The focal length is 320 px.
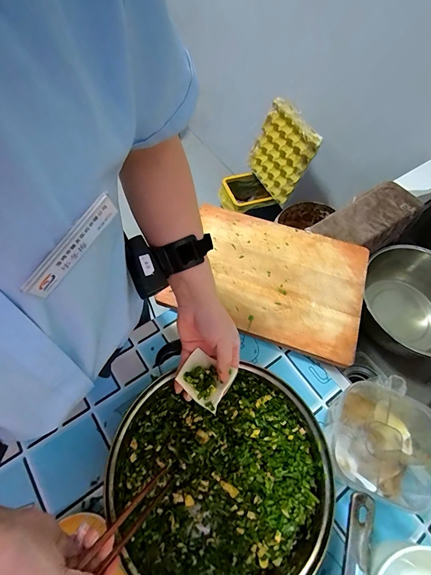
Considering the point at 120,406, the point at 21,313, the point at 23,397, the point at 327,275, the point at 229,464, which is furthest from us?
the point at 327,275

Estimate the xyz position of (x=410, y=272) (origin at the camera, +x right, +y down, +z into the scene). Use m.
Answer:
(0.508, -0.040, 0.818)

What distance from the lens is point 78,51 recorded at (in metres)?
0.172

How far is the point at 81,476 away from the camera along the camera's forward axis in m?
0.441

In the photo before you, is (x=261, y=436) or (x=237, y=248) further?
(x=237, y=248)

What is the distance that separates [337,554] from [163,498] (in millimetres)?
239

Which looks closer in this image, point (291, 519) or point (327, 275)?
point (291, 519)

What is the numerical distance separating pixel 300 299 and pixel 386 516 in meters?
0.339

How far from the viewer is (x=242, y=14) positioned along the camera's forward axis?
42.93 inches

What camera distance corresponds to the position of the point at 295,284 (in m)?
0.579

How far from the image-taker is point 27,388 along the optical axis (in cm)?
22.9

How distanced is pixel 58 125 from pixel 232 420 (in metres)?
0.382

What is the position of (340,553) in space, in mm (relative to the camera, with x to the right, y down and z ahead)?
(163, 346, 413)

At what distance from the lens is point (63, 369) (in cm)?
24.7

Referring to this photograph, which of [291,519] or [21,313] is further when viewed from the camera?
[291,519]

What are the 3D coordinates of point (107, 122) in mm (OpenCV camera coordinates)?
(-68, -104, 202)

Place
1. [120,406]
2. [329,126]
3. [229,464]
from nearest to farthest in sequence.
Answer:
[229,464]
[120,406]
[329,126]

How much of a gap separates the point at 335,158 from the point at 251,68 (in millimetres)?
461

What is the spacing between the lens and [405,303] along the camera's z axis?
830mm

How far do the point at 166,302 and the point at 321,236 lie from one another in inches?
13.07

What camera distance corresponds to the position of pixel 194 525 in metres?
0.419

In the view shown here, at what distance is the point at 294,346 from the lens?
52.1 cm

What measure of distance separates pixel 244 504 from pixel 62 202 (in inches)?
16.49
